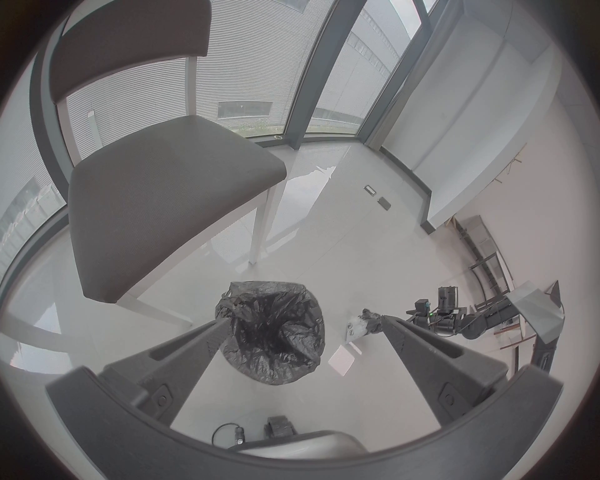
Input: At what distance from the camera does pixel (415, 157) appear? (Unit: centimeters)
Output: Approximately 194.5 cm.
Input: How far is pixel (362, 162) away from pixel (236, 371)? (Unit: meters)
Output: ~2.003 m
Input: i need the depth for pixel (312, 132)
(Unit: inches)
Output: Maybe 56.3 in.
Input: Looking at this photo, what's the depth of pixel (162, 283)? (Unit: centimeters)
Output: About 46.4 cm.
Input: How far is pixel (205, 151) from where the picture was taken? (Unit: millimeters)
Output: That's 245 mm.
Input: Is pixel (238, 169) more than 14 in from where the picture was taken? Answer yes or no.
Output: No.
